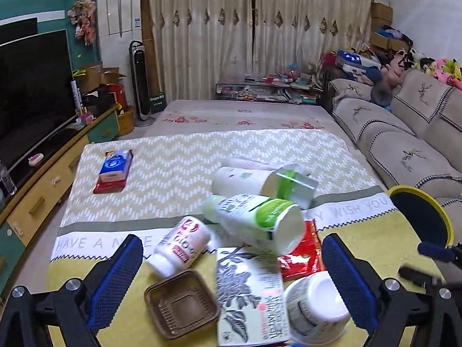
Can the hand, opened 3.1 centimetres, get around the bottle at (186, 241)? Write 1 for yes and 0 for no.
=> 0
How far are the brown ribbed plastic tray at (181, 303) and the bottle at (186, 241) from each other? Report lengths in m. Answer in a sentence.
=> A string stretched from the brown ribbed plastic tray at (181, 303) to the bottle at (186, 241) would measure 0.076 metres.
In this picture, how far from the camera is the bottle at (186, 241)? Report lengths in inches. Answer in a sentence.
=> The bottle at (186, 241) appears at a camera distance of 10.0 inches.
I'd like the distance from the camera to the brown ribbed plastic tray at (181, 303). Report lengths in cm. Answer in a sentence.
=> The estimated depth of the brown ribbed plastic tray at (181, 303) from the camera is 22.6 centimetres.
